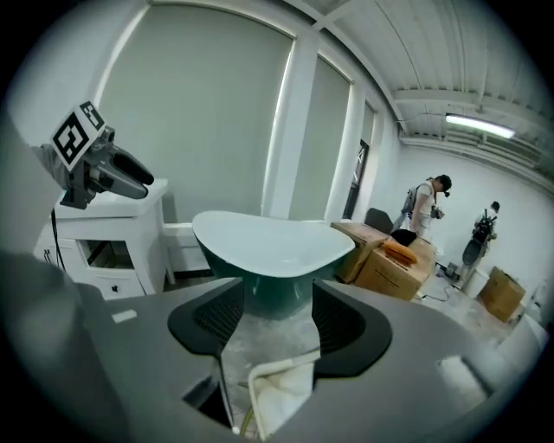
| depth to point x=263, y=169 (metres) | 1.15 |
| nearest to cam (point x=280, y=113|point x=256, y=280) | point x=256, y=280 |
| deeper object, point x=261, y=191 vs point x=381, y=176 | point x=381, y=176 |
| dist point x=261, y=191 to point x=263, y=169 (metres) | 0.21 |
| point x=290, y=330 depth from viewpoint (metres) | 0.69 |
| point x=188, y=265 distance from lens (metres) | 0.89 |
